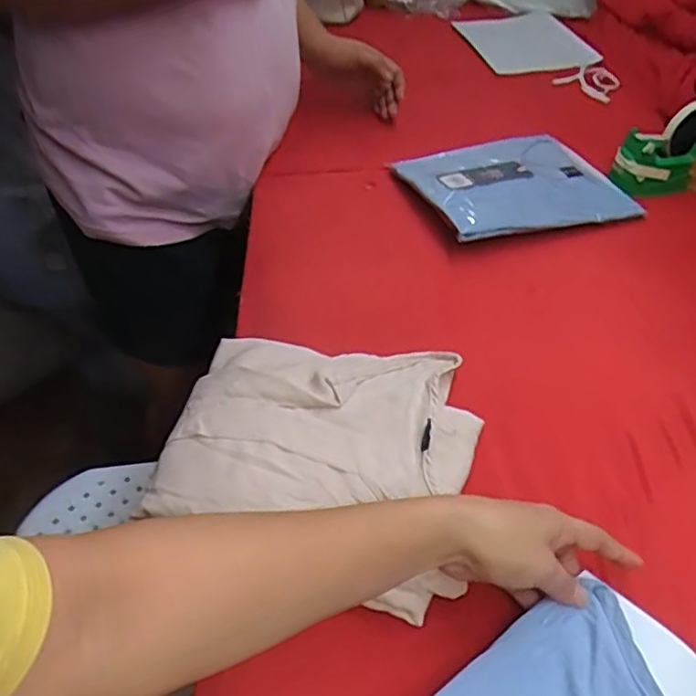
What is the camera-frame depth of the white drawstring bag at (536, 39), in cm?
131.2
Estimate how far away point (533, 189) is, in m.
0.794
